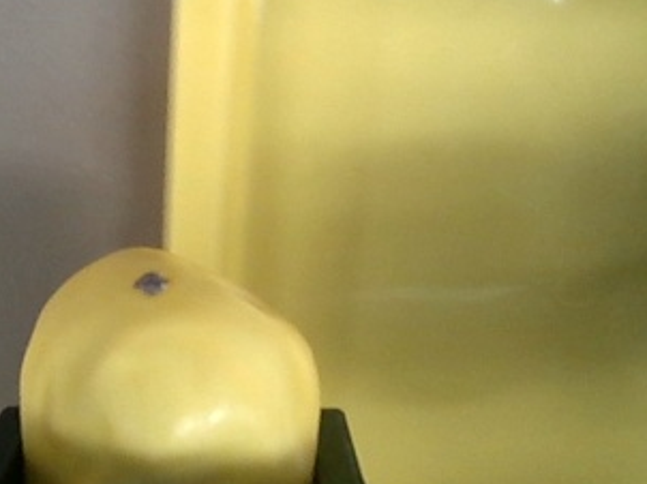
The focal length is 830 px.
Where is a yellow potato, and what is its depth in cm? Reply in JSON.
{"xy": [170, 455], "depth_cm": 13.1}
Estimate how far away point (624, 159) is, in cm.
25.4
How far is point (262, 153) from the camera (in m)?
0.250
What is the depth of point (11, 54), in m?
0.236
